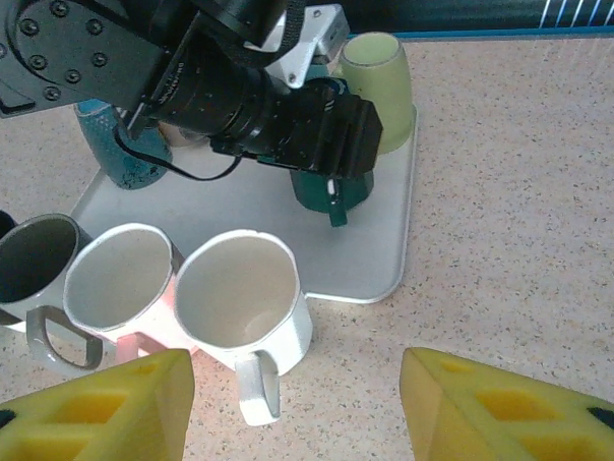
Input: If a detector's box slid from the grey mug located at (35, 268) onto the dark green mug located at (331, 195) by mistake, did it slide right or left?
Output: right
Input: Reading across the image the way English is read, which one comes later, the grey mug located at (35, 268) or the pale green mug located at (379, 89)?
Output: the pale green mug
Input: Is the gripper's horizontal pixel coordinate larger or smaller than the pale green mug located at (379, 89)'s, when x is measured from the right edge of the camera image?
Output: larger
